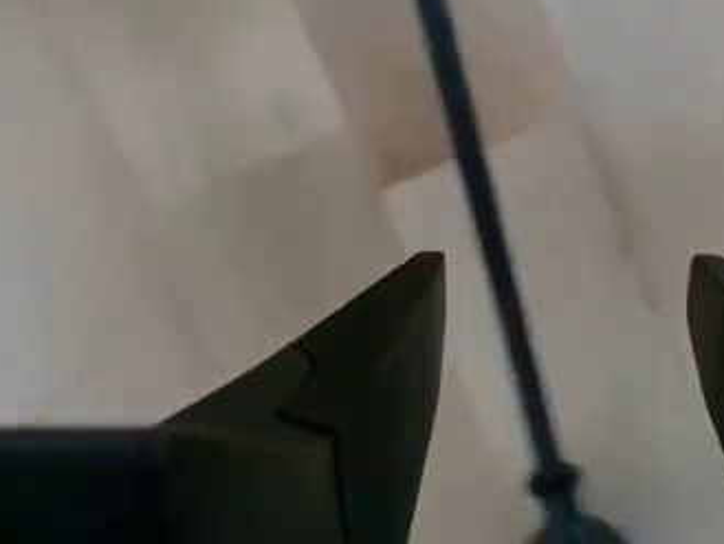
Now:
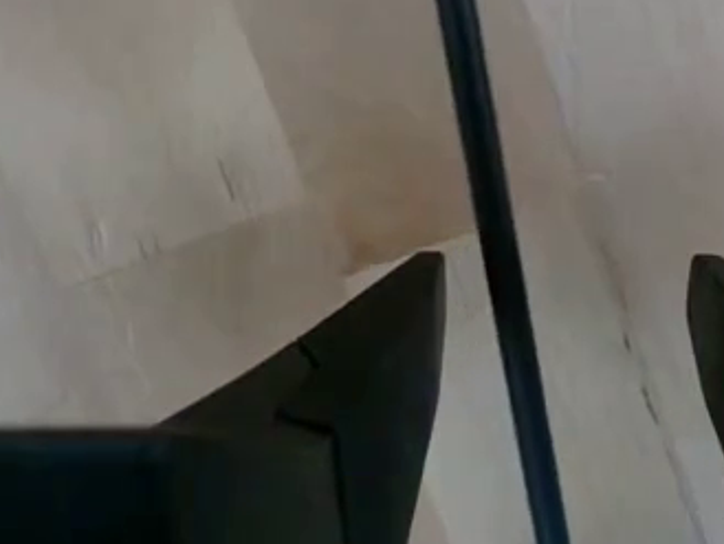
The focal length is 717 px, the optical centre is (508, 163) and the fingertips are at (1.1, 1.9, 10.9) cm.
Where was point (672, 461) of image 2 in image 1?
[671, 347]
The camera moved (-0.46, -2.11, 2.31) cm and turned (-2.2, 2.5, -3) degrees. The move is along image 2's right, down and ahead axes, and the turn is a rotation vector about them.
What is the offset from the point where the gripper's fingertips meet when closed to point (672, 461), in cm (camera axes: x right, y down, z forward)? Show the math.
Same point in image 1: (671, 347)
Lens distortion: small
Corrected for the turn = (671, 347) rotated by (2.2, -2.5, 3) degrees = (628, 324)
Shift in y = 324 - 461 = -137 px
Pixels from centre = 324 - 163 = 161 px
Depth = (focal length × move down - pixels from centre × move ahead) / shift = (717 × (-2.11) - 161 × 2.31) / (-137) = (-1512.87 - 371.91) / (-137) = -1884.78 / (-137) = 13.8 cm
Right of the camera = (x - centre x) × depth / focal length = (672 - 508) × 13.8 / 717 = 3.2 cm
Down from the camera = (y - centre y) × depth / focal length = (461 - 163) × 13.8 / 717 = 5.7 cm
From the fingertips = (right, down, depth) - fingertips = (3.2, 5.7, 13.8) - (1.1, 1.9, 10.9) = (2.1, 3.8, 2.9) cm
Between the fingers? no
